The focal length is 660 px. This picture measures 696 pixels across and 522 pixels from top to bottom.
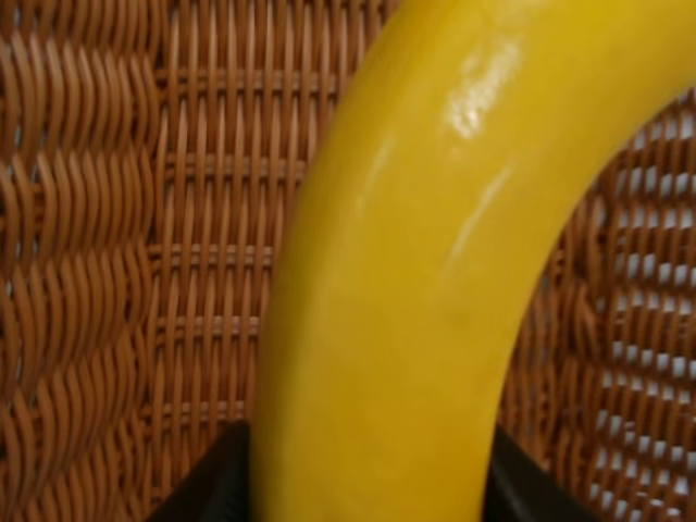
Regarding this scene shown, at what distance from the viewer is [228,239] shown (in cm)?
18.5

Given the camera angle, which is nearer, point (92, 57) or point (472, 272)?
point (472, 272)

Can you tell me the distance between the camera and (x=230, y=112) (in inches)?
7.04

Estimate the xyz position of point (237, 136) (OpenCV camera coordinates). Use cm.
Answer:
(-3.1, -3.4, 18.0)

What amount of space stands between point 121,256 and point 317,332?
10.9 cm

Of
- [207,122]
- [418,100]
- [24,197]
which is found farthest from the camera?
[207,122]

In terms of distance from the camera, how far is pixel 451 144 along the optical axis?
0.239ft

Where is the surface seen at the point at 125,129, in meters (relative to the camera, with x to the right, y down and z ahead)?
(-0.056, -0.033, 0.165)

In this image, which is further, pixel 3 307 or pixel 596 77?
pixel 3 307

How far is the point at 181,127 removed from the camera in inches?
6.97

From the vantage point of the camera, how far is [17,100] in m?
0.137

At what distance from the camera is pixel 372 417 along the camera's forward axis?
0.249ft

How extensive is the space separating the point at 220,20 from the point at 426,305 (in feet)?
0.425

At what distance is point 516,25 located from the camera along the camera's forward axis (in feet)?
0.239

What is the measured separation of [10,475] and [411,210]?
120mm

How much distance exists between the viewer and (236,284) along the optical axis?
0.186 meters

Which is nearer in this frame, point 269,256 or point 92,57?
point 92,57

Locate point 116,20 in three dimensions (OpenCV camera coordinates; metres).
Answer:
(-0.056, -0.058, 0.161)

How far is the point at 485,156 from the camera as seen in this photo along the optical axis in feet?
0.240

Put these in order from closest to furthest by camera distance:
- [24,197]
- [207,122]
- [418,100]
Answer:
1. [418,100]
2. [24,197]
3. [207,122]

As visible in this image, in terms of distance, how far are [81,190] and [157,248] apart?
0.031 meters

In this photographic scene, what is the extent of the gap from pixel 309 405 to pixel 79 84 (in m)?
0.108
